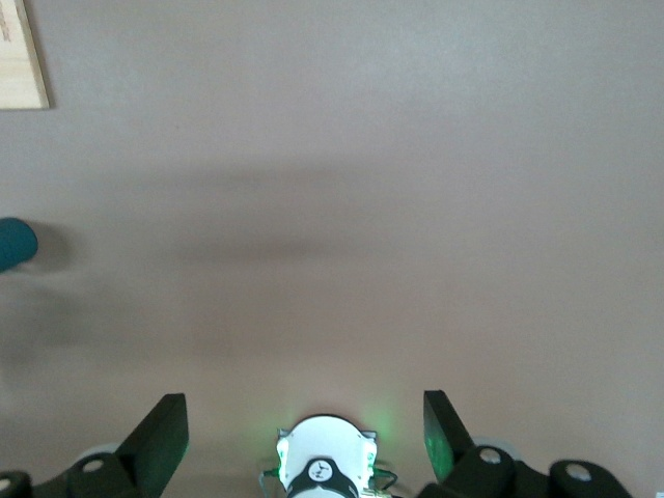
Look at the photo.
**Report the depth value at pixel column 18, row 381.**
75.0 cm

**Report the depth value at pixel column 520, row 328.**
66.0 cm

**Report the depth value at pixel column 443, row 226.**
61.0 cm

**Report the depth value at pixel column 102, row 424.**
77.7 cm

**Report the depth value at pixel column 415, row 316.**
66.3 cm

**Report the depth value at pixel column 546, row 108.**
54.5 cm

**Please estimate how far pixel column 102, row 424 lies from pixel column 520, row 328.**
79.9 cm

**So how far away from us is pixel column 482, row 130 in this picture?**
55.9 cm

